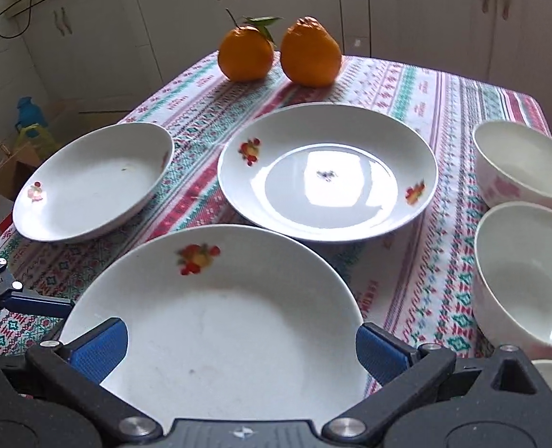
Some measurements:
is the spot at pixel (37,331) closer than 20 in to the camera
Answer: yep
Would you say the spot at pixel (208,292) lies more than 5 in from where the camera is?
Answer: yep
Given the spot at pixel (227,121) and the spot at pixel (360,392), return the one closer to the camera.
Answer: the spot at pixel (360,392)
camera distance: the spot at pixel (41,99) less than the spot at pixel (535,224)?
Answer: nope
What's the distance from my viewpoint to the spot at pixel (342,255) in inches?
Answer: 10 in
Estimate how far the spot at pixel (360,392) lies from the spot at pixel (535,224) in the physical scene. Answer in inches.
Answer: 7 in
